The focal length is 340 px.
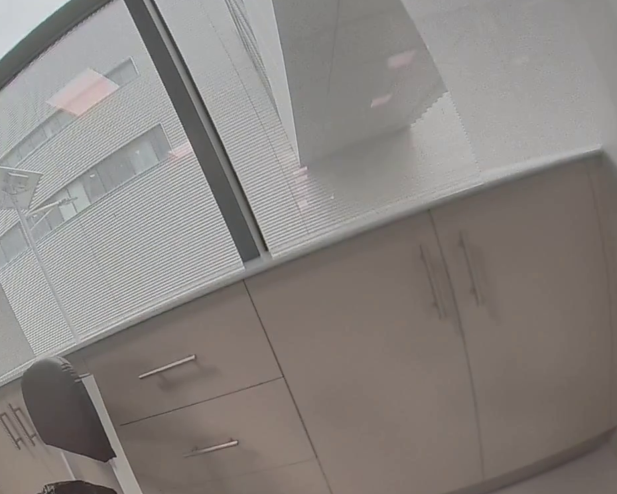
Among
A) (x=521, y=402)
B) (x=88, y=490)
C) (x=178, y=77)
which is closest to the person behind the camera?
(x=88, y=490)

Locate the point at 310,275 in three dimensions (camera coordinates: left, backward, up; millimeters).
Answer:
(-5, -659, -54)

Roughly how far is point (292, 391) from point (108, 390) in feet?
1.481

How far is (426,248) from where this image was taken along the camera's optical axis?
2.148 feet

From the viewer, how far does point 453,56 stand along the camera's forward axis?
3.492 ft

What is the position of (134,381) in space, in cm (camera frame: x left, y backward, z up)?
(39.7, -67.6, -29.7)

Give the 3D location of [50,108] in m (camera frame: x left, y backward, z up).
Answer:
(0.979, -1.142, 0.623)

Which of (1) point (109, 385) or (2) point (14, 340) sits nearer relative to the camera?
(1) point (109, 385)

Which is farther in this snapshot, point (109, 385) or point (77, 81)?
point (77, 81)

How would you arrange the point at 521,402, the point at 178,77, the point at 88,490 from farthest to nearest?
the point at 178,77 → the point at 521,402 → the point at 88,490

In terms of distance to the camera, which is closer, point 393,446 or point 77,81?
point 393,446

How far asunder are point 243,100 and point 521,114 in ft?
2.663

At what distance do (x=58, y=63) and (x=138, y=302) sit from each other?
104.3cm

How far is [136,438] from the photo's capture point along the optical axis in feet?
2.259

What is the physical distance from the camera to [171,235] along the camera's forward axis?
45.39 inches

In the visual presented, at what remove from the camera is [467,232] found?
652 mm

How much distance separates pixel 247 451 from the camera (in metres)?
0.688

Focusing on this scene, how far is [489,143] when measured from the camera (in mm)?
1085

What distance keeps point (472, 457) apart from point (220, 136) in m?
1.163

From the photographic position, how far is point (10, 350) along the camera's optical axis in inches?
43.80

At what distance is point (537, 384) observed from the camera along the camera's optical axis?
2.200 feet

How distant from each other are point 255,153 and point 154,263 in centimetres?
52.1

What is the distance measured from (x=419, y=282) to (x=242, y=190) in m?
0.682
